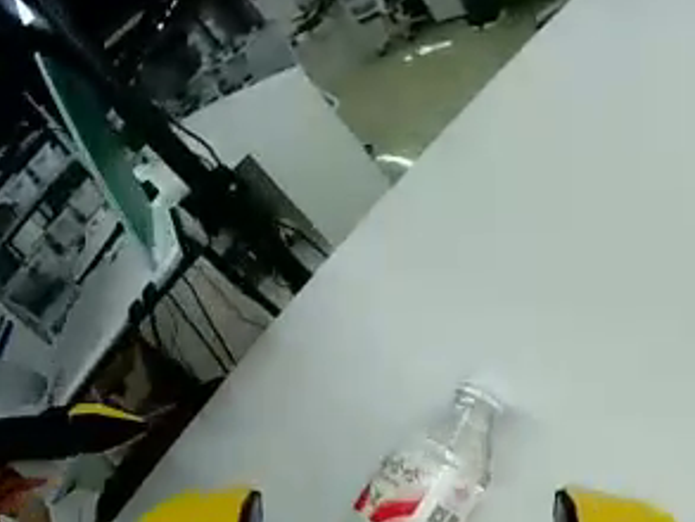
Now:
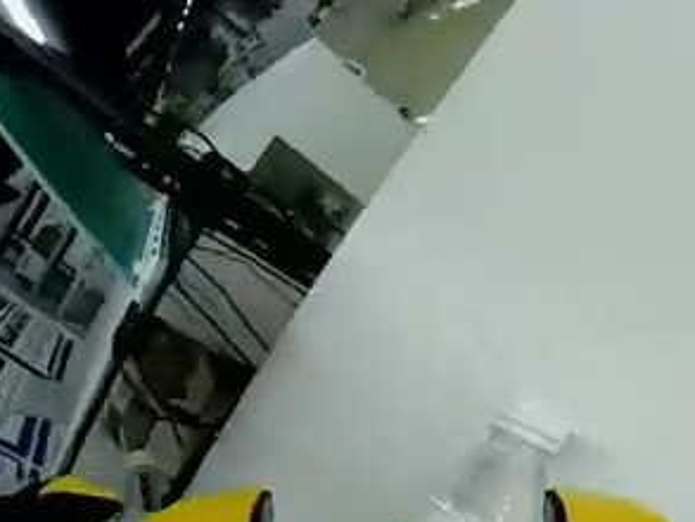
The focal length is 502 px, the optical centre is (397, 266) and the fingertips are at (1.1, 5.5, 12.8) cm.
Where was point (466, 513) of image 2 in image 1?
[439, 443]
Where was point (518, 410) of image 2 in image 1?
[476, 381]
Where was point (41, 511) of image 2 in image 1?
[69, 429]
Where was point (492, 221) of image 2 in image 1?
[461, 257]
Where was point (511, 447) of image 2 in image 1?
[472, 403]
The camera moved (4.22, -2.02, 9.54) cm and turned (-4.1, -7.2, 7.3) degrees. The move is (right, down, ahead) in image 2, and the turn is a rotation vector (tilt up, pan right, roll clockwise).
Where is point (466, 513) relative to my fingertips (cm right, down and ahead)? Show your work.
Same point in image 1: (439, 443)
Lens distortion: too large to triangulate
Depth ≈ 17.4 cm
Right of the camera ≈ 2.6 cm
Down from the camera ≈ 9.5 cm
Offset = (right, down, depth) - fingertips = (2.6, 9.5, 17.4) - (1.1, 5.5, 12.8) = (1.5, 4.0, 4.6) cm
If I closed now, would that point be between the fingertips? no
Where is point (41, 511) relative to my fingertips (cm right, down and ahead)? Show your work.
Same point in image 1: (69, 429)
Lens distortion: too large to triangulate
Depth ≈ 17.2 cm
Right of the camera ≈ -17.0 cm
Down from the camera ≈ 11.7 cm
Offset = (right, down, depth) - fingertips = (-17.0, 11.7, 17.2) - (1.1, 5.5, 12.8) = (-18.1, 6.2, 4.4) cm
If I closed now, would that point be between the fingertips? no
